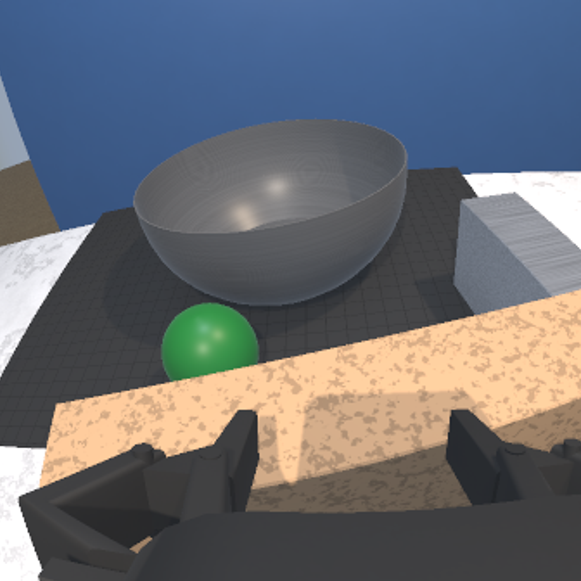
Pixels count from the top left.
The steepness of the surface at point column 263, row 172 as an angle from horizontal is 68 deg.
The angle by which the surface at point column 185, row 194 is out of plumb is 16 deg.
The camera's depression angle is 38 deg.
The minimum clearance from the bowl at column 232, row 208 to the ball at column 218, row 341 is 0.016m.
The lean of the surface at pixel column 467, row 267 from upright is 0 deg.
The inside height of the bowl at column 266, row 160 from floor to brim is 0.099m.
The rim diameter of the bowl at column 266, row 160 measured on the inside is 0.233m.
